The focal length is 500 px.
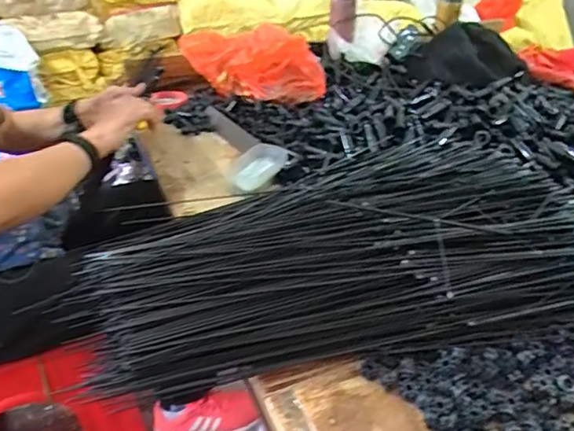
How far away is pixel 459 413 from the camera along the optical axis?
0.45m

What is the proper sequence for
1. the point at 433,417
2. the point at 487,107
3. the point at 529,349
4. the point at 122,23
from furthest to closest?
the point at 122,23 → the point at 487,107 → the point at 529,349 → the point at 433,417

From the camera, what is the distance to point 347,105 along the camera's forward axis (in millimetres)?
1015

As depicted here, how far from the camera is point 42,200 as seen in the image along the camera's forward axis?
61.1 cm

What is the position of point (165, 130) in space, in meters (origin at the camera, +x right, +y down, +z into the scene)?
(-0.252, -0.175, 1.032)

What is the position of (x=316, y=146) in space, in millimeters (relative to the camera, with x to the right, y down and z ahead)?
(53, -122, 883)

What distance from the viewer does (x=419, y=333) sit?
51.3cm

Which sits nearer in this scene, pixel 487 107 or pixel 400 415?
pixel 400 415

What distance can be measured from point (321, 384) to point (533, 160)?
1.800 feet

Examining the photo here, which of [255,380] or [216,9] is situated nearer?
[255,380]

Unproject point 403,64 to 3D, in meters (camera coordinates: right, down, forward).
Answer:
(0.278, -0.357, 1.179)

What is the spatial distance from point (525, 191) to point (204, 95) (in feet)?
2.56

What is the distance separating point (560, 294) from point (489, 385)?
0.426 feet

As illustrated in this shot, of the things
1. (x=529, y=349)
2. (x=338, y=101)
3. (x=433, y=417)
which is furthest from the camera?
(x=338, y=101)

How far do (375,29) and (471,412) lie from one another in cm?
102.7

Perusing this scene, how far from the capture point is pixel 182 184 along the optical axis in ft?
2.84

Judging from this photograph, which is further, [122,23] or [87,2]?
[122,23]

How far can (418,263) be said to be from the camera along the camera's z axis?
518mm

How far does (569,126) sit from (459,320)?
58.2 cm

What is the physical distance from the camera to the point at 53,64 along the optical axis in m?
2.16

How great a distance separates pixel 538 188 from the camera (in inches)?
23.61

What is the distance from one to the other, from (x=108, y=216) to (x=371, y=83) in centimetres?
64.7

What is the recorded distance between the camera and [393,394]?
48.3cm
